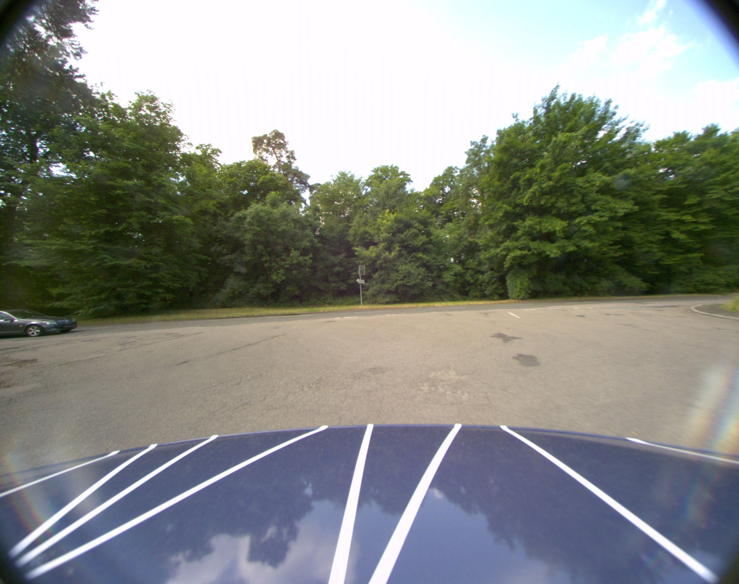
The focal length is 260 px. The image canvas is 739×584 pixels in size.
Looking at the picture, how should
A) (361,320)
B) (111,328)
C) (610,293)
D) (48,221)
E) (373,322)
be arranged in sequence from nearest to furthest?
(373,322), (361,320), (111,328), (48,221), (610,293)

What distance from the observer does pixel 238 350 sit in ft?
27.2

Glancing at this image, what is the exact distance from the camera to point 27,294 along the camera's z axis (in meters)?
20.6

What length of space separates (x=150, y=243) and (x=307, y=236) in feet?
42.7

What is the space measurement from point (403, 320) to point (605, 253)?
24.9m

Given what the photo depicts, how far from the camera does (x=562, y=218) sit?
24.0 m

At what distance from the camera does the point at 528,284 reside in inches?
1004

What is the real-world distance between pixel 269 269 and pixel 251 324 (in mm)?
16133

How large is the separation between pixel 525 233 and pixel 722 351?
1933cm

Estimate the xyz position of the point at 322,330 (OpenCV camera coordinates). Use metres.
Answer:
(-2.13, 1.56, 11.38)

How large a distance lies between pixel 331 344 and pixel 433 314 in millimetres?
10018

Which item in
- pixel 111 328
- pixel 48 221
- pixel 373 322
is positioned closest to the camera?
pixel 373 322

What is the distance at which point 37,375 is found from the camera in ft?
23.0

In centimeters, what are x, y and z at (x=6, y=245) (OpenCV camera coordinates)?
(-2665, -363, 1895)

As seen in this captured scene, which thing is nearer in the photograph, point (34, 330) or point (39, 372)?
point (39, 372)

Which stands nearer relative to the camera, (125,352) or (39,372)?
(39,372)

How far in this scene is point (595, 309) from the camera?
16911 mm

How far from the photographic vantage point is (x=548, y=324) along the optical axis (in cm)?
1047

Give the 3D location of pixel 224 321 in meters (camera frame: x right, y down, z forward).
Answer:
(-9.81, 1.80, 17.36)

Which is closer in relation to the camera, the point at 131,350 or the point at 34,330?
the point at 131,350

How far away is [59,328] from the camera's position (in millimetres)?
13512

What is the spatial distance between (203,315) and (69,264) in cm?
1080

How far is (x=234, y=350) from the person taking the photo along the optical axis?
831 centimetres
